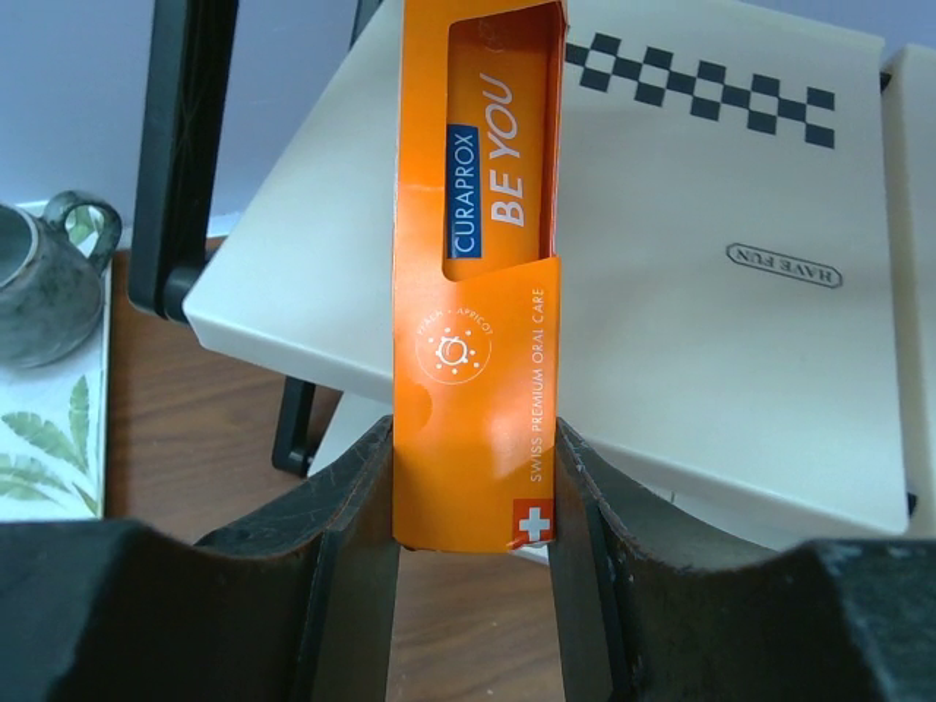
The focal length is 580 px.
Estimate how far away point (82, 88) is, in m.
0.373
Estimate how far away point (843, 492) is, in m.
0.169
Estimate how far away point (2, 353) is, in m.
0.362
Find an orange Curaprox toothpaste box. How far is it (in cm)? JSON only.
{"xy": [476, 262], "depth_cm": 12.8}
